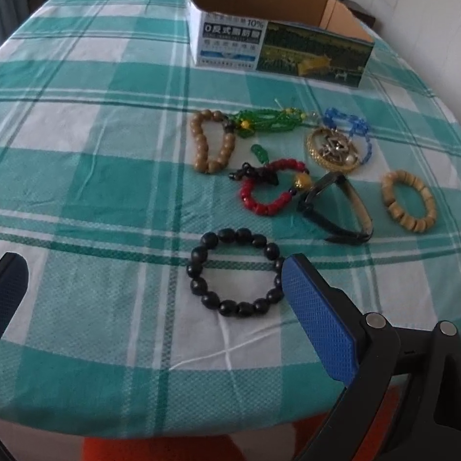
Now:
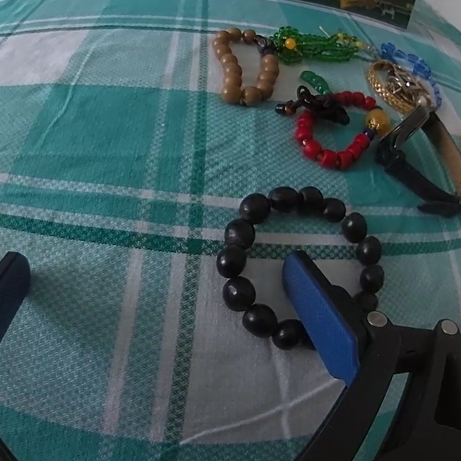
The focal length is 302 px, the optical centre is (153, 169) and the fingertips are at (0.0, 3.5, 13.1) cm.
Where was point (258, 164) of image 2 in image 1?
[213, 213]
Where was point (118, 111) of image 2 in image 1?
[127, 177]
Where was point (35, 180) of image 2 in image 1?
[78, 222]
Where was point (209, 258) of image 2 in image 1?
[182, 268]
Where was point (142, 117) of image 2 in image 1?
[143, 182]
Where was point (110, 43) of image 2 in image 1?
[117, 120]
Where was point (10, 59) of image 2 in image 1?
[42, 126]
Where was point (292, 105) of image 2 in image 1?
[239, 174]
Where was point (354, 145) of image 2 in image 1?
[279, 200]
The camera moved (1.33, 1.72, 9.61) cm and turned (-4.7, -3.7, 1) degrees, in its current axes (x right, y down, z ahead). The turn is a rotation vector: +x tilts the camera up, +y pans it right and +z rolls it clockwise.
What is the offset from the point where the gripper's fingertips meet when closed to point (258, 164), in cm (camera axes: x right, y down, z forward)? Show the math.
Match in image 1: (213, 213)
Lens distortion: too large to triangulate
Depth by eye ≈ 13.9 cm
Right of the camera ≈ 5.0 cm
Down from the camera ≈ -0.3 cm
Offset = (right, down, depth) - fingertips = (5.0, -0.3, 13.9) - (0.0, 3.5, 13.1) = (5.0, -3.8, 0.8) cm
If I closed now, would that point be between the fingertips? no
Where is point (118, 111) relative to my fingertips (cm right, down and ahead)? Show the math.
Match in image 1: (127, 177)
Lens distortion: small
Corrected for the turn = (127, 177) rotated by (4.7, 3.7, -1) degrees = (146, 152)
Disparity in y = 152 - 111 = 41 px
Pixels from centre = 152 - 169 = -17 px
Depth = (focal length × move down - pixels from centre × move ahead) / disparity = (302 × 1.72 - (-17) × 9.61) / 41 = (519.44 - (-163.37)) / 41 = 682.81 / 41 = 16.7 cm
Right of the camera = (x - centre x) × depth / focal length = (118 - 153) × 16.7 / 302 = -1.9 cm
Down from the camera = (y - centre y) × depth / focal length = (111 - 169) × 16.7 / 302 = -3.2 cm
Offset = (right, down, depth) - fingertips = (-1.9, -3.2, 16.7) - (0.0, 3.5, 13.1) = (-1.9, -6.7, 3.6) cm
If I closed now, would that point be between the fingertips? no
